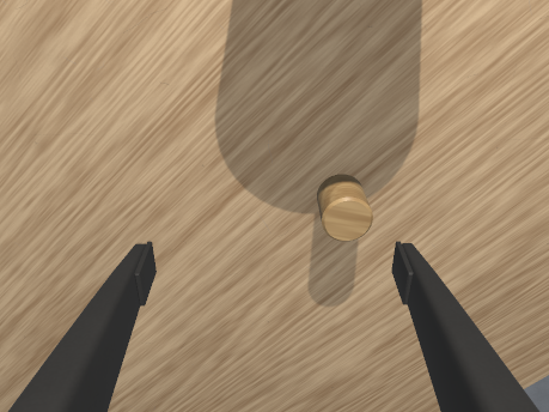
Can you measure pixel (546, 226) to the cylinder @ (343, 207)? 5.3 inches
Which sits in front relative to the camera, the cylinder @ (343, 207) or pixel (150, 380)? the cylinder @ (343, 207)
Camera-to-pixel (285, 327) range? 12.6 inches
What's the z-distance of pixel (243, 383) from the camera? 13.6 inches
